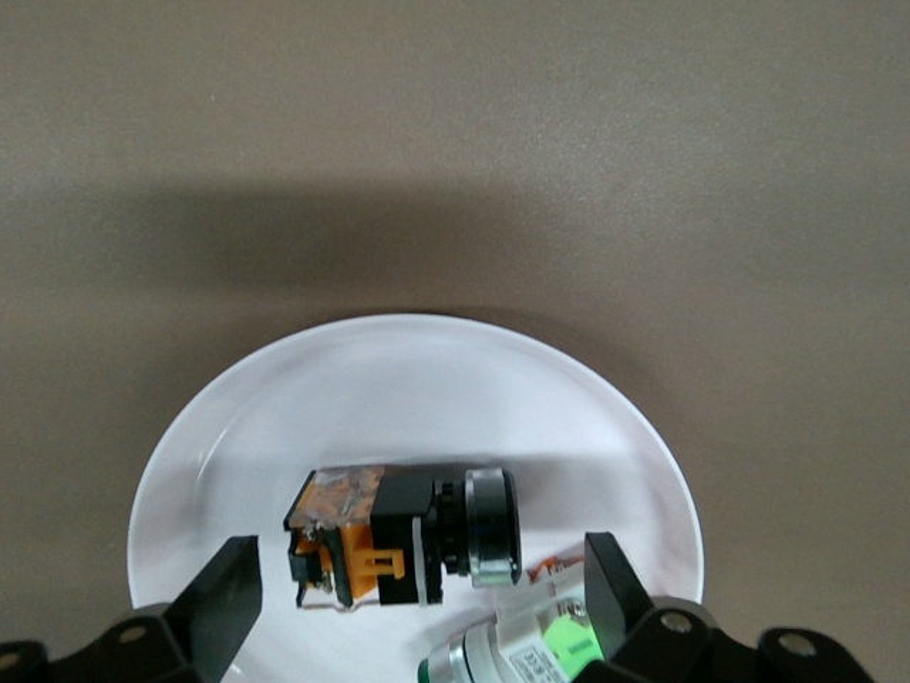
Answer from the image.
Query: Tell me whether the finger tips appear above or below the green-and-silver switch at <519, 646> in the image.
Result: Above.
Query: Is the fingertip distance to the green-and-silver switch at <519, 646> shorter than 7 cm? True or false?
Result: True.
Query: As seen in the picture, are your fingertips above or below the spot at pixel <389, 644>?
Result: Above.
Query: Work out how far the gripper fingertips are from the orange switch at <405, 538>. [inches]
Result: 0.4 in.
